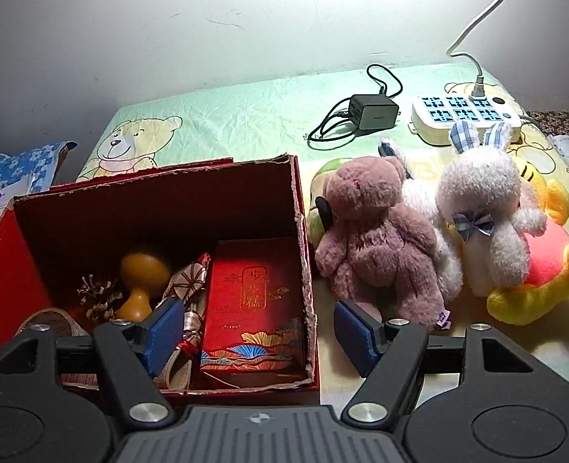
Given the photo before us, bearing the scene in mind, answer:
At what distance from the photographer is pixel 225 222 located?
34.7cm

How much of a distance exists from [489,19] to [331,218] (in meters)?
0.635

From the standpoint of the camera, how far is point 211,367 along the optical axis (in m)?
0.270

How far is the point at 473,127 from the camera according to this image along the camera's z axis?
32.8cm

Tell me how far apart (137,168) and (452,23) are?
25.42 inches

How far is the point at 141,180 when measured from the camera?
0.306 meters

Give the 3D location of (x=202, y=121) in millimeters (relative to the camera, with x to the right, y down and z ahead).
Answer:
(-138, -185, 603)

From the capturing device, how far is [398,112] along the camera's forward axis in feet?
1.788

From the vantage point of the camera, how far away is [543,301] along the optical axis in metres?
0.271

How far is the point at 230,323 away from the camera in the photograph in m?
0.296

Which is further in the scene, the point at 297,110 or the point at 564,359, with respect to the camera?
the point at 297,110

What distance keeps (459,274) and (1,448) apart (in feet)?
1.045

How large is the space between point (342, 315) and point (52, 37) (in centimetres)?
76.2

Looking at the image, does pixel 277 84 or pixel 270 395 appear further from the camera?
pixel 277 84

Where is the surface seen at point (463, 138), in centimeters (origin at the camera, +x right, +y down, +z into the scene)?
(17.7, -8.9, 33.2)

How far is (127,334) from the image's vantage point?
0.299ft

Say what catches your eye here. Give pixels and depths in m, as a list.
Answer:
- pink teddy [375,232]: 0.293 m
- white bunny [485,208]: 0.273 m
- charger [372,107]: 0.495 m
- red cardboard box [308,268]: 0.226 m
- pale green bear-print cloth [240,112]: 0.609 m
- yellow plush [560,258]: 0.270 m

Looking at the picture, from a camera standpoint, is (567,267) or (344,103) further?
(344,103)
